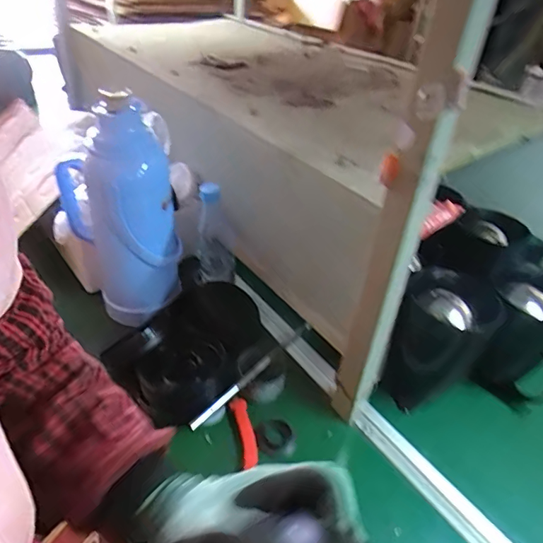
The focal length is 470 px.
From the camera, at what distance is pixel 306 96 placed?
71.7 cm

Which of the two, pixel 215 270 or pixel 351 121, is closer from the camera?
pixel 351 121

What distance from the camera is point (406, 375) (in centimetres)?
72.0

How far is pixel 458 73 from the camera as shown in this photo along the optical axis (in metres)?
0.341

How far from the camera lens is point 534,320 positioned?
598 millimetres

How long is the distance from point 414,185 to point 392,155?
0.037 meters

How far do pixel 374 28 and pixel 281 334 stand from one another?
1146 millimetres

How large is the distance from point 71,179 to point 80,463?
49.1cm

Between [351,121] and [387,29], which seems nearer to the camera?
[351,121]

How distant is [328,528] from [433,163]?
1.001 ft

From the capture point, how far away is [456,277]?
65.1 centimetres

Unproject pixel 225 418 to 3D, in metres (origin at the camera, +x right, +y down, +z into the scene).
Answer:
(-0.067, 0.216, 0.686)

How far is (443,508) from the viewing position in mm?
586

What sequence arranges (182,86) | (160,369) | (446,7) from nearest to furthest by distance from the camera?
1. (446,7)
2. (160,369)
3. (182,86)

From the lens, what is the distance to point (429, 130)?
0.396 meters

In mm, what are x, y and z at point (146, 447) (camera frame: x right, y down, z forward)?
(-94, 132, 350)

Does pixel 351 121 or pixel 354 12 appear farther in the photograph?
pixel 354 12

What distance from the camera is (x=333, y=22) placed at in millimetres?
1580

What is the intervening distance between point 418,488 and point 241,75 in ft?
2.283

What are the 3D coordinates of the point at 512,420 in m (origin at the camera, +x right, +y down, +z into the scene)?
(0.341, 0.211, 0.659)

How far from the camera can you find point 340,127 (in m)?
0.727

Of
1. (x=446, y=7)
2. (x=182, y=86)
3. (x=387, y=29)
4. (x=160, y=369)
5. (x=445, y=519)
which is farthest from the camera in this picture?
(x=387, y=29)

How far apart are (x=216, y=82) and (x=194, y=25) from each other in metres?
0.334
